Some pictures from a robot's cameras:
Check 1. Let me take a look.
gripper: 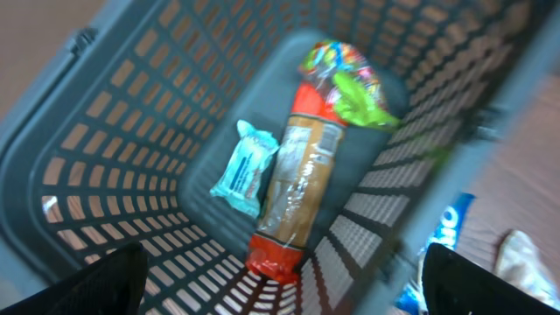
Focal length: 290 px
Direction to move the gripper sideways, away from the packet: right.
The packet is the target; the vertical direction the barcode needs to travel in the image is down.
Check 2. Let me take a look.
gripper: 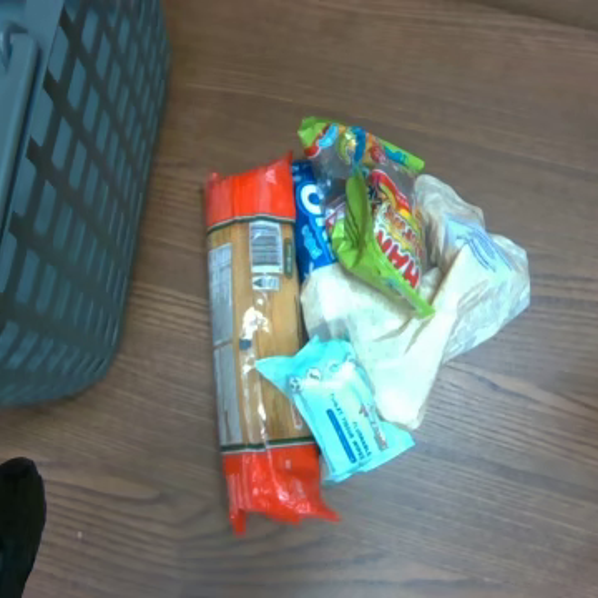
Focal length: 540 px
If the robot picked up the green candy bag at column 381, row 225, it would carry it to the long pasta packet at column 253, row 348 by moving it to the left in the frame.
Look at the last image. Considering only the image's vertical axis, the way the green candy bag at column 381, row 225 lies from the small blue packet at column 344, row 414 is up.
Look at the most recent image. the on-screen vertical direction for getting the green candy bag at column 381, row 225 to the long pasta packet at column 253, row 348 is down
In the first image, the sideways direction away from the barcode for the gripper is left.
